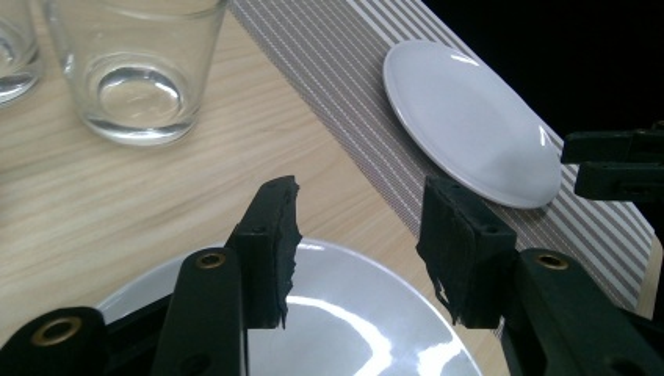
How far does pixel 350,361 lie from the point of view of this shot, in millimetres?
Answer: Its depth is about 165 millimetres.
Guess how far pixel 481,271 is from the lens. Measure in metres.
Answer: That's 0.072 metres.
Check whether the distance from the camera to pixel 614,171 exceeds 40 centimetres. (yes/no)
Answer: No.
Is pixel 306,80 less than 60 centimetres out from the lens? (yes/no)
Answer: Yes.
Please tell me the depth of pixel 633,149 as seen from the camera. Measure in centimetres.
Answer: 24.0 centimetres or so.
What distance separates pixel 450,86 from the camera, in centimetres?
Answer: It's 35.0 centimetres away.
